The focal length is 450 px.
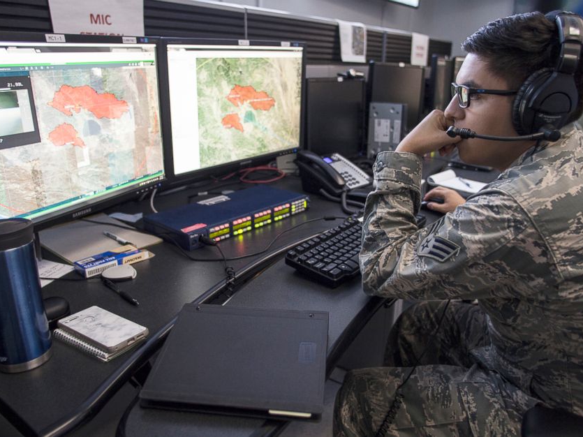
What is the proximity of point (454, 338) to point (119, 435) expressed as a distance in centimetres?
85

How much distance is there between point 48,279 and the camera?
2.71 feet

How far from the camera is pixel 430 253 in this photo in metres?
0.76

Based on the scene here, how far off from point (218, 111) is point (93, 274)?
1.91 feet

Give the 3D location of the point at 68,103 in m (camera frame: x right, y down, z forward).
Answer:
(-0.42, -0.22, 0.85)

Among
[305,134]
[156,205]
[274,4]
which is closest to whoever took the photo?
[156,205]

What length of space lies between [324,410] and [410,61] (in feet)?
8.74

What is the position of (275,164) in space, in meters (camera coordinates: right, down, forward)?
(-0.06, -0.20, 1.67)

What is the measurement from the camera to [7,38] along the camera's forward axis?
0.72 metres

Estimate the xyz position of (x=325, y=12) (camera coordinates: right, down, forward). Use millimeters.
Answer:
(202, -1246, 2746)

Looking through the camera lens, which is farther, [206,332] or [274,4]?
[274,4]

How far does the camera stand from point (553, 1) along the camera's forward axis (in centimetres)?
345

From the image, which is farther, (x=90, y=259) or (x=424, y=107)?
(x=424, y=107)

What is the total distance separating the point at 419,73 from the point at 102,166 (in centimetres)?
164

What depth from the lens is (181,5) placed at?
1.34 m

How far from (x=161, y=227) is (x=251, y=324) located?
17.3 inches

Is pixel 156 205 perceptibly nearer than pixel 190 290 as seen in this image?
No

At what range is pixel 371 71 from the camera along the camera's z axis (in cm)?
196

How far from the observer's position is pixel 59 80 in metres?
0.83

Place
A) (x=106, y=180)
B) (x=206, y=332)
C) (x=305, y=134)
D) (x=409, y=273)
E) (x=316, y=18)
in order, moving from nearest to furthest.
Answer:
(x=206, y=332), (x=409, y=273), (x=106, y=180), (x=305, y=134), (x=316, y=18)

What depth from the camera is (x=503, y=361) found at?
88 cm

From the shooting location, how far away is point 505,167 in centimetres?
91

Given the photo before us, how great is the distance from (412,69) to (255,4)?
81 centimetres
